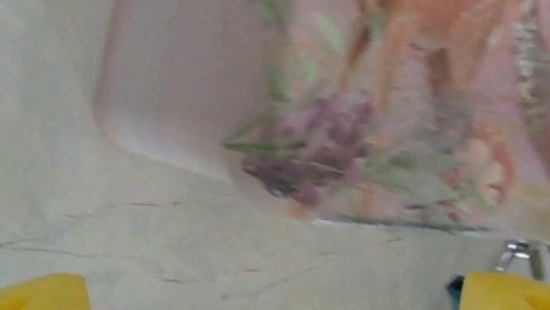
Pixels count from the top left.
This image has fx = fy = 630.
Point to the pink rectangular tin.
(x=247, y=2)
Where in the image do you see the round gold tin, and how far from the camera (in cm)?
Not visible.
